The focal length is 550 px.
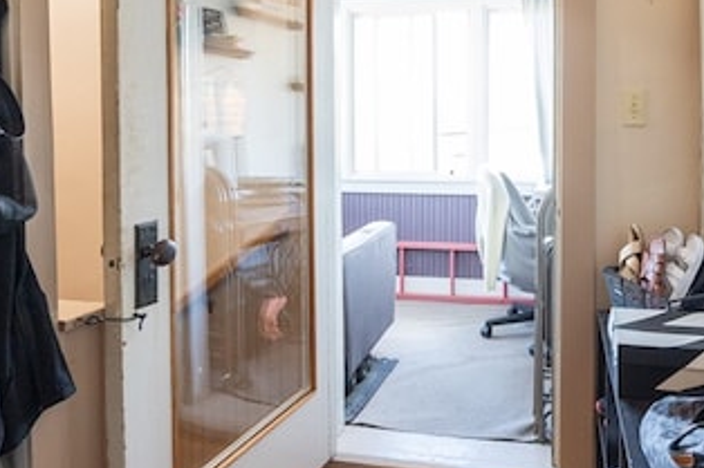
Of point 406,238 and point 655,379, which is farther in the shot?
point 406,238

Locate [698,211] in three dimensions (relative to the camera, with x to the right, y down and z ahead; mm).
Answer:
(1063, -58, 1512)

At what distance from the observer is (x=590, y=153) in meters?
1.59

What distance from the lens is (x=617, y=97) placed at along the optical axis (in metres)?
1.54

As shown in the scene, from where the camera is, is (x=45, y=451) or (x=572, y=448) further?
(x=572, y=448)

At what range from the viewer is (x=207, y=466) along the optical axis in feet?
5.12

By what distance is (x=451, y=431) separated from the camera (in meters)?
2.22

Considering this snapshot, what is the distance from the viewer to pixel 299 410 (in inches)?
74.3

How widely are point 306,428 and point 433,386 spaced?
34.9 inches

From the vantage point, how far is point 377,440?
2.18 meters

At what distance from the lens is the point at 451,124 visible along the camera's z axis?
4086 mm

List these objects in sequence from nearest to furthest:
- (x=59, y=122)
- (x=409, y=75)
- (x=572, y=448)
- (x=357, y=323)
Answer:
(x=572, y=448), (x=59, y=122), (x=357, y=323), (x=409, y=75)

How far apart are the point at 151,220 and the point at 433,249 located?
297cm

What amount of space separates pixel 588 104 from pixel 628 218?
383 mm

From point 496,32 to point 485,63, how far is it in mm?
247

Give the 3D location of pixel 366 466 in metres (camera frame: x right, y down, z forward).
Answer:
(0.09, 0.77, 2.06)

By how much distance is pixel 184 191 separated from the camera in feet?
4.92

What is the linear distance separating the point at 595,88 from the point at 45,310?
1.43m

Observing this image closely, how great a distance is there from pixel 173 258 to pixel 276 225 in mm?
537

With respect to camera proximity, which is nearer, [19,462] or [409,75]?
[19,462]

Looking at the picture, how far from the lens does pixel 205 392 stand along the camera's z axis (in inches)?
63.3

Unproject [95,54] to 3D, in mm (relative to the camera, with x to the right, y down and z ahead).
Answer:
(-822, -622, 2048)

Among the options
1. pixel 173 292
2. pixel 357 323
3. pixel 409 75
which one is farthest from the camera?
pixel 409 75
